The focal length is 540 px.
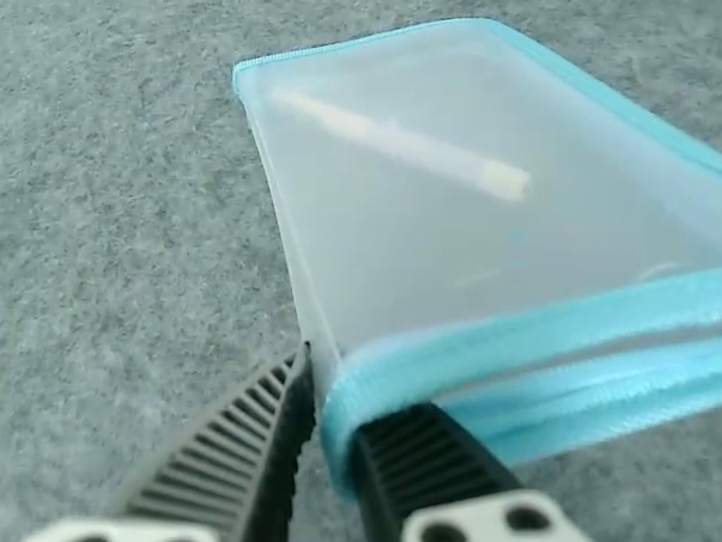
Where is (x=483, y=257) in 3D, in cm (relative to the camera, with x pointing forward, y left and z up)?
(18.1, -4.1, 0.4)

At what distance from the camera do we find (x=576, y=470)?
16.1 centimetres

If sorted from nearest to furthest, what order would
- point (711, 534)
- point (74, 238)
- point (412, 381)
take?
point (412, 381), point (711, 534), point (74, 238)

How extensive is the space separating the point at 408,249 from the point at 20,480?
15.4cm

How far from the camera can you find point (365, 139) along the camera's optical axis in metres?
0.211

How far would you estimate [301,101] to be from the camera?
0.742 feet

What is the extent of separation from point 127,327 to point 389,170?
114 millimetres

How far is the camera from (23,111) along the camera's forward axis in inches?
10.31

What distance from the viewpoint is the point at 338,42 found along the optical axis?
0.251 metres

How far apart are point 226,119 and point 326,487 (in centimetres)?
15.9

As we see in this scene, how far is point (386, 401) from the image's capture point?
0.334 feet

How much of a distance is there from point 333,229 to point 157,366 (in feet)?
0.262

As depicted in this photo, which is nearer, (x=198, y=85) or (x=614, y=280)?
(x=614, y=280)

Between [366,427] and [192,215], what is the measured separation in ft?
0.482

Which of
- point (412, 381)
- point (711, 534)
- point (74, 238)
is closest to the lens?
point (412, 381)

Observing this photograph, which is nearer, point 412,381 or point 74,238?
point 412,381

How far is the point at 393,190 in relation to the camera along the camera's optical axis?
19.9 centimetres

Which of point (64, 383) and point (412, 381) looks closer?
point (412, 381)

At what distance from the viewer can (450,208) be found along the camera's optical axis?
7.55 inches

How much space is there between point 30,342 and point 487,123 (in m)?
0.192

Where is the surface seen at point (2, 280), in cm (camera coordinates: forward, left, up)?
(22.0, 14.4, -0.4)

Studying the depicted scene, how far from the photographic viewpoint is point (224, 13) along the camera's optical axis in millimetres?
274

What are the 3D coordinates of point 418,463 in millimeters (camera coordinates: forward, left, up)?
(89, -9, -32)
